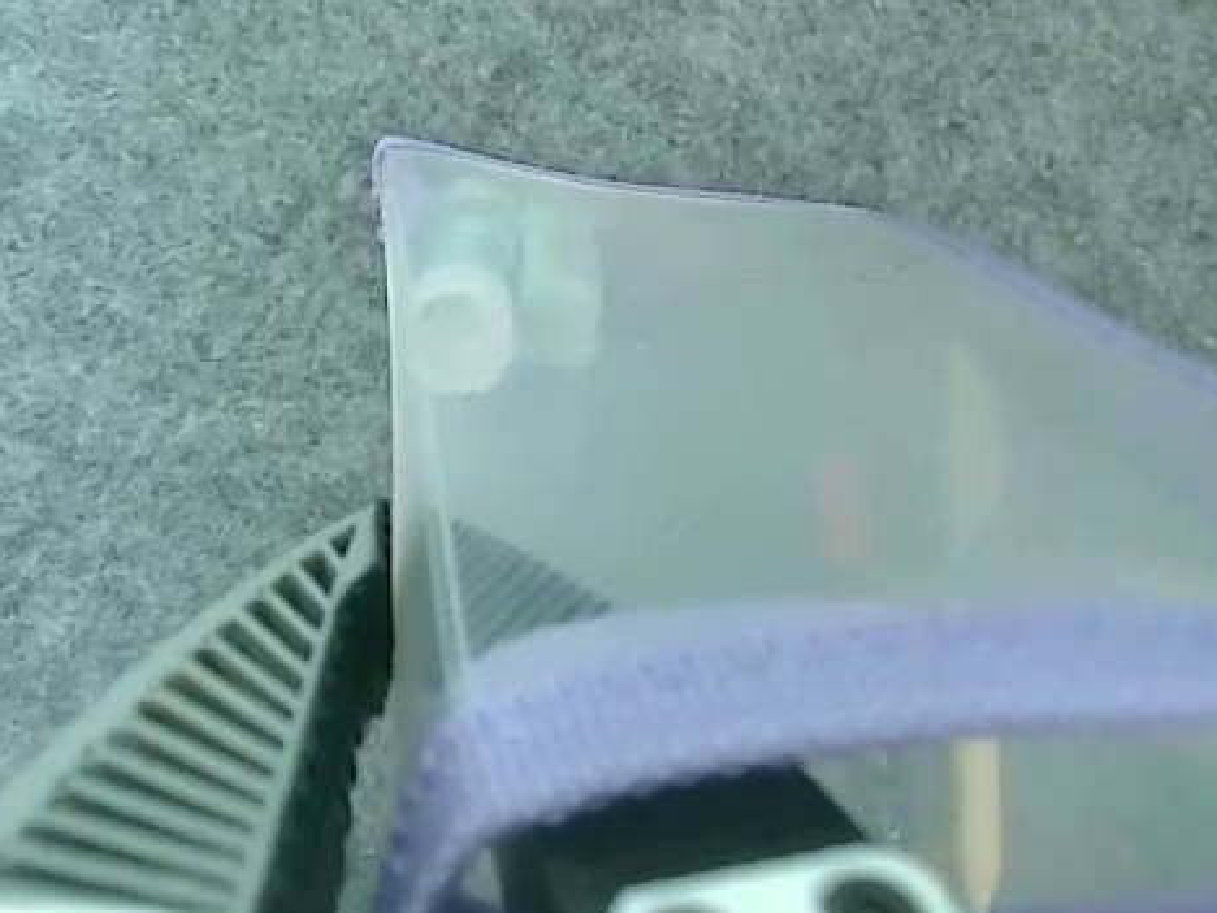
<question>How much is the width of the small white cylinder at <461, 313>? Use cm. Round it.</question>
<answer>The small white cylinder at <461, 313>: about 2 cm.</answer>
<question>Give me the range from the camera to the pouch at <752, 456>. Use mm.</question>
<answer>Estimated at 269 mm.</answer>
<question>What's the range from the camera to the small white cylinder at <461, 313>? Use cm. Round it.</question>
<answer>Looks like 26 cm.</answer>
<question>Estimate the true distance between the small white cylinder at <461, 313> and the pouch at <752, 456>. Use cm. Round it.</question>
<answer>Around 7 cm, point to point.</answer>
